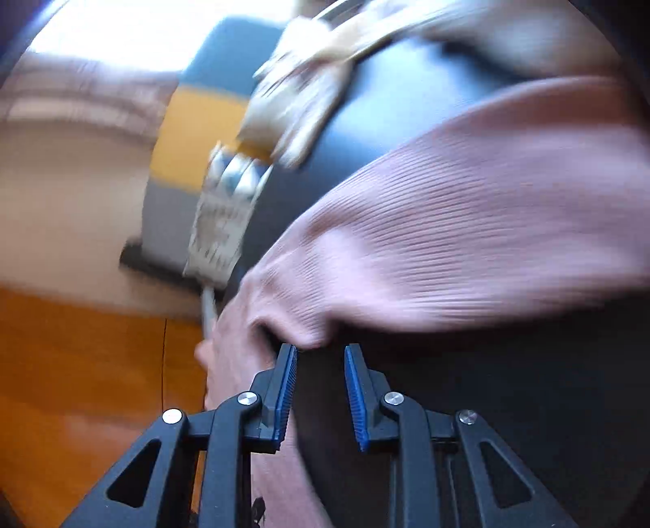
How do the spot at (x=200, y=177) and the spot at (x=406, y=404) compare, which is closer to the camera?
The spot at (x=406, y=404).
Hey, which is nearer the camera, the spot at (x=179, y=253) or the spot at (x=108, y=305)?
The spot at (x=179, y=253).
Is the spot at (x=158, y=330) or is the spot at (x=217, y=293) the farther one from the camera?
The spot at (x=158, y=330).
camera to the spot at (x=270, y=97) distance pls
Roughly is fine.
59 centimeters.
